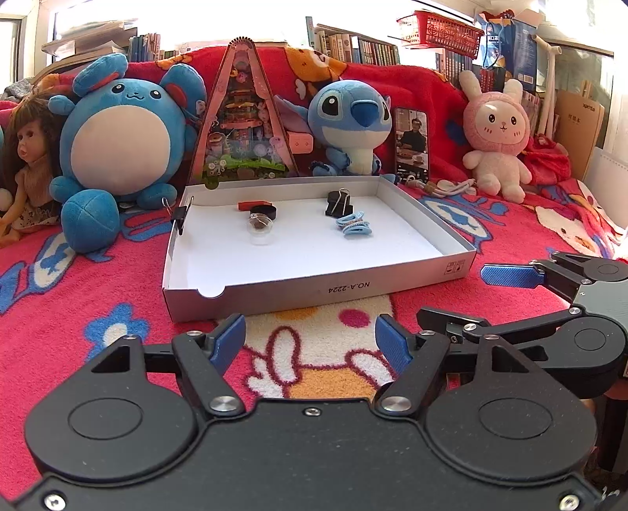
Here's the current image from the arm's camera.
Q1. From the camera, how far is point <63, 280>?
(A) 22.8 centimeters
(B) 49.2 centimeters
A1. (A)

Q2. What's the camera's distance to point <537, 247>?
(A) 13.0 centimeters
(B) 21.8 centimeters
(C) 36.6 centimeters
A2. (C)

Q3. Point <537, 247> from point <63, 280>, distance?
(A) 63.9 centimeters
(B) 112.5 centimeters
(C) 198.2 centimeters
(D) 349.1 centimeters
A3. (A)

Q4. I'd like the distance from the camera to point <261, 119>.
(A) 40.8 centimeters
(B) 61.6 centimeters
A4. (A)

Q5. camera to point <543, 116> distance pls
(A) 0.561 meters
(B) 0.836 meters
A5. (A)

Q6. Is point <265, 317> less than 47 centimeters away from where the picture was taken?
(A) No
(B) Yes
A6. (B)

